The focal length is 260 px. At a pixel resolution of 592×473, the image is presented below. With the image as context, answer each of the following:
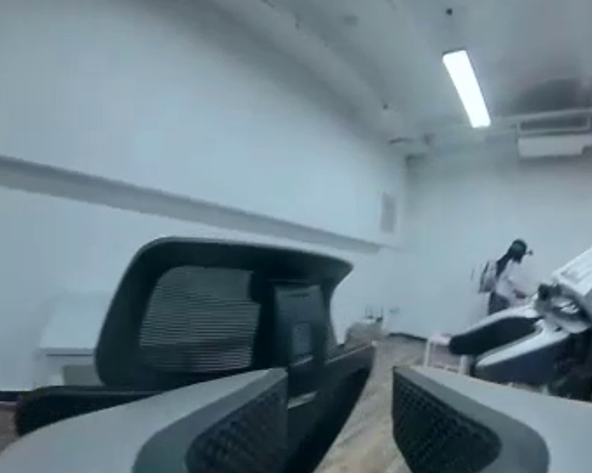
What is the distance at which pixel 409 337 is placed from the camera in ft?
11.362

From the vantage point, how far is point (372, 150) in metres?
3.200

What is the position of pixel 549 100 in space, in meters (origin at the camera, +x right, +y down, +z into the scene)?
(2.883, -1.642, 2.040)

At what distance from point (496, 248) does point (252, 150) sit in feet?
10.352

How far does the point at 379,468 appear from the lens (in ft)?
3.698

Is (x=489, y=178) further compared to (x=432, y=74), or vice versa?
(x=489, y=178)

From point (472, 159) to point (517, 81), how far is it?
131.9cm

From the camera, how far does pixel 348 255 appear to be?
3.024 meters

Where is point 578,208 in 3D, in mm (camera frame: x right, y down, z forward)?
(3404, -366, 2132)

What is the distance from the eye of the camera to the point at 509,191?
2786mm

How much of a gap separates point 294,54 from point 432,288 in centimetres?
336.6

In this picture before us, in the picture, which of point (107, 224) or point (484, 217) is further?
point (484, 217)

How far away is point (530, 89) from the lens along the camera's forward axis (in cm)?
203.5

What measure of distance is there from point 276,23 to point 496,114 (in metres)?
2.844

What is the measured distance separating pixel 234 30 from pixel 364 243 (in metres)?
2.642

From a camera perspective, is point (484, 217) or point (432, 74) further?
point (484, 217)

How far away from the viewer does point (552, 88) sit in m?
1.858

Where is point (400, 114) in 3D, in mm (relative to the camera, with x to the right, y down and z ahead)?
(1250, -1518, 2898)

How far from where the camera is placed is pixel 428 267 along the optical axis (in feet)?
11.328

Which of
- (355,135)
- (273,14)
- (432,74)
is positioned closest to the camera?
(273,14)

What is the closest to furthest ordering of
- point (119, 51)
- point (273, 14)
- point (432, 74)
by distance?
point (119, 51)
point (273, 14)
point (432, 74)

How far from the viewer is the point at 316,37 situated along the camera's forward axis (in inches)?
76.55

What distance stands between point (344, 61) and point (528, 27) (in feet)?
5.635
